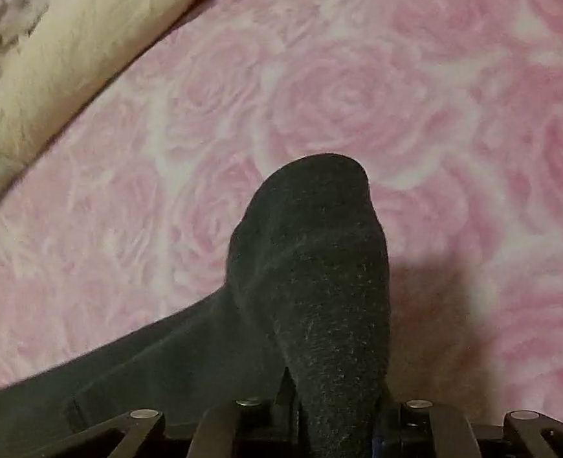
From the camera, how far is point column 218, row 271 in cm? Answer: ~36.7 centimeters
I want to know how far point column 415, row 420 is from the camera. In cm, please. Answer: ~9.0 centimeters
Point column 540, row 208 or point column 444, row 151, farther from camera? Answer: Point column 444, row 151
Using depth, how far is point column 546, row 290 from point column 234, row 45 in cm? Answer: ~37.4 centimeters
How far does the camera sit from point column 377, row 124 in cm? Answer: ~33.3 centimeters
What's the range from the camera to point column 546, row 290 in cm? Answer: ~22.7 centimeters
